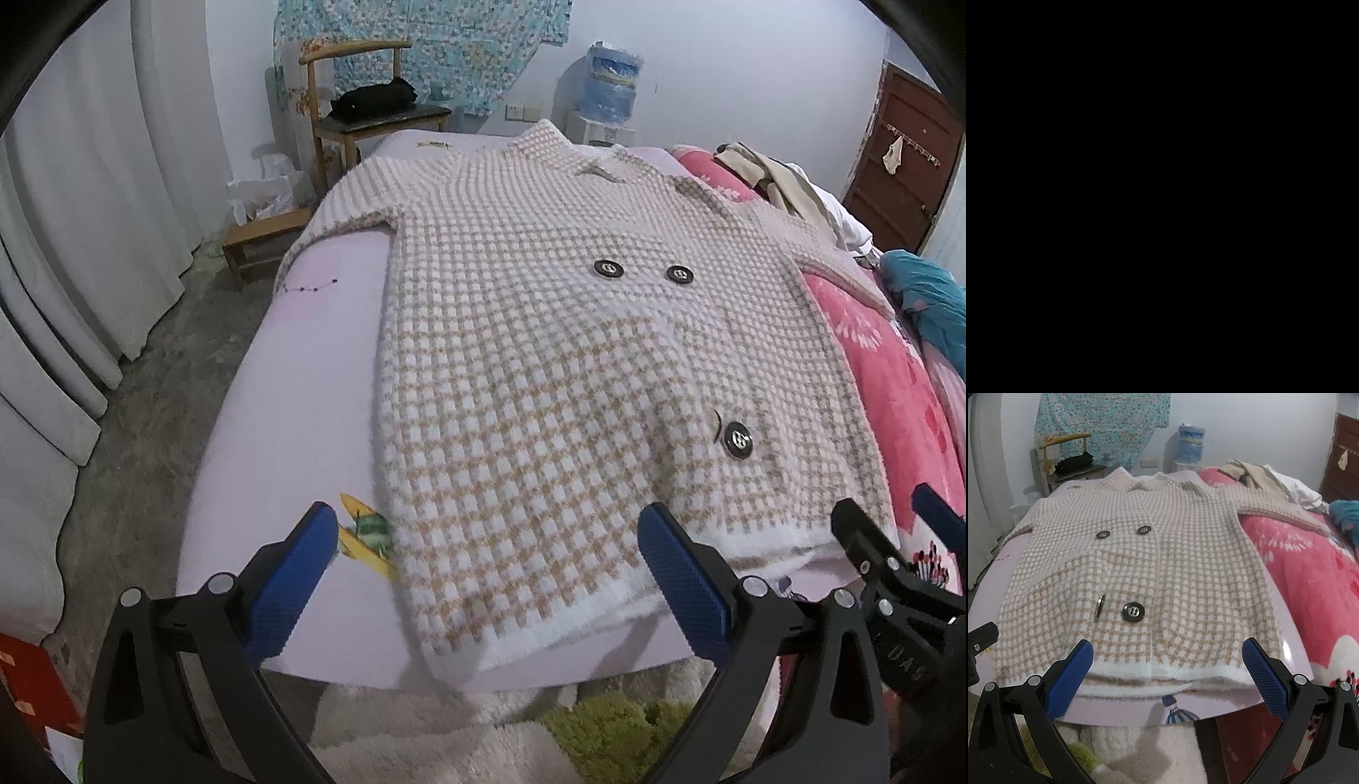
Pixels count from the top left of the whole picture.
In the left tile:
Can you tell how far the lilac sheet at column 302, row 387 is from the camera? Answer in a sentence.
Its depth is about 230 millimetres.

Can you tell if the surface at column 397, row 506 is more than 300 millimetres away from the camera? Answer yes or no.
No

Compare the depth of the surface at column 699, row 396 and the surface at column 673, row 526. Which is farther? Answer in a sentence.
The more distant is the surface at column 699, row 396.

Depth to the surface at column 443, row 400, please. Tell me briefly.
220 millimetres, roughly.

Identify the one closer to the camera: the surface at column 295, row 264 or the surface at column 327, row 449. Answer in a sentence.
The surface at column 327, row 449 is nearer.

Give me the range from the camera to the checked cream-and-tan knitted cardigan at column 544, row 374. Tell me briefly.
231 millimetres, roughly.

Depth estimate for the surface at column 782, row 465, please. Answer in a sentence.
That's 194 millimetres.

